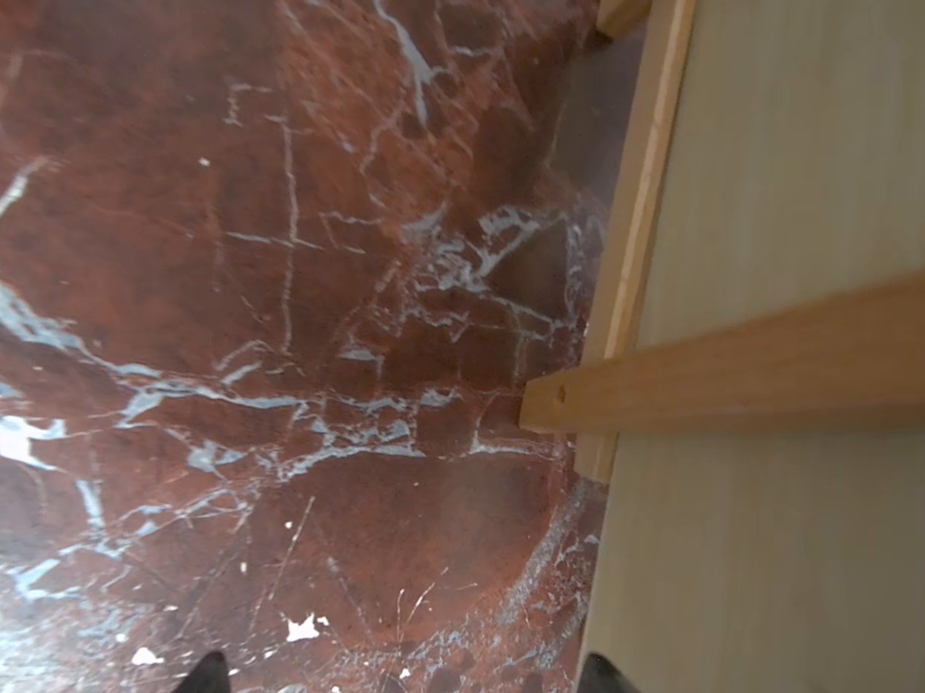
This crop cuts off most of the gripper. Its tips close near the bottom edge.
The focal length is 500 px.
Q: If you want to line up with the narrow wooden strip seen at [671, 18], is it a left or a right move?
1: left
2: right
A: 2
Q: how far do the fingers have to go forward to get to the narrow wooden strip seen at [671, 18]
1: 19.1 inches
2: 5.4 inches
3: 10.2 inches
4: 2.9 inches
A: 2
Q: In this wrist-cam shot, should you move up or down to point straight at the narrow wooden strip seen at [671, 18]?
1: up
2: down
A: 1
